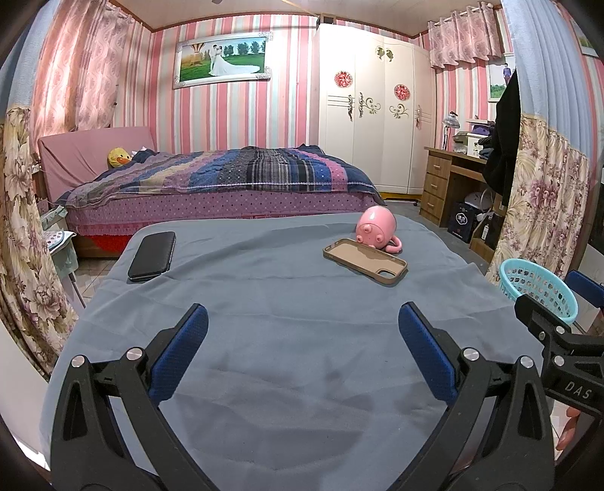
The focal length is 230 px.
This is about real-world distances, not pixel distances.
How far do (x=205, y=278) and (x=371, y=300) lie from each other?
254 mm

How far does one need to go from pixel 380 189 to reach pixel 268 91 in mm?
1932

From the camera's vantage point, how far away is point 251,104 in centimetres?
263.7

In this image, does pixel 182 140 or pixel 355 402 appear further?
pixel 182 140

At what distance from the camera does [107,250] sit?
116.1 centimetres

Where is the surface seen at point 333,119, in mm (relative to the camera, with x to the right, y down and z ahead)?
(355, -1330, 2306)

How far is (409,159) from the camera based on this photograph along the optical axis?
2586mm

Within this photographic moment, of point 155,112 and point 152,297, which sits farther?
point 155,112

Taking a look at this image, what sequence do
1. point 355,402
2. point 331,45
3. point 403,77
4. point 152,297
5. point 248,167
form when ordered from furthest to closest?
point 403,77
point 331,45
point 248,167
point 152,297
point 355,402

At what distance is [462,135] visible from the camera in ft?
6.003

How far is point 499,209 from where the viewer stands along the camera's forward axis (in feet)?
4.132

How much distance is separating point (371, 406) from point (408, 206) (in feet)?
8.954

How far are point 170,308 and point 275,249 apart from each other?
0.222 meters

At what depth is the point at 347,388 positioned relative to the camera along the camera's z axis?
0.634 ft

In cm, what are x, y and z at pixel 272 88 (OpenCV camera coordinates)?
(-38.3, -199.2, 257.7)

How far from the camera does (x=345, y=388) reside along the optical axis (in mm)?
193

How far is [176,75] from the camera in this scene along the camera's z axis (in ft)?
7.350
